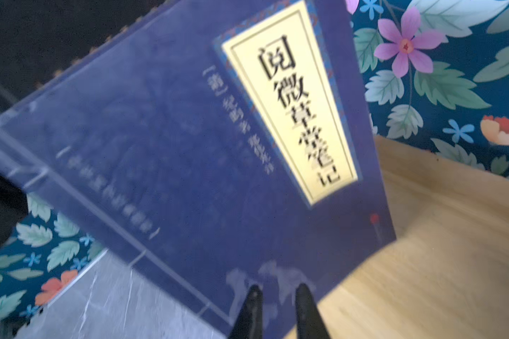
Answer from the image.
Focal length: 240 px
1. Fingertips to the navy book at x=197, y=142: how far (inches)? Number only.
2.6
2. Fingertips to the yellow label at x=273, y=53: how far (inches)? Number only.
3.5
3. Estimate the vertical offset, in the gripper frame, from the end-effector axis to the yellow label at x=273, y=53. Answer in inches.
3.1 up
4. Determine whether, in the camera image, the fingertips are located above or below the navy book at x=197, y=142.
below
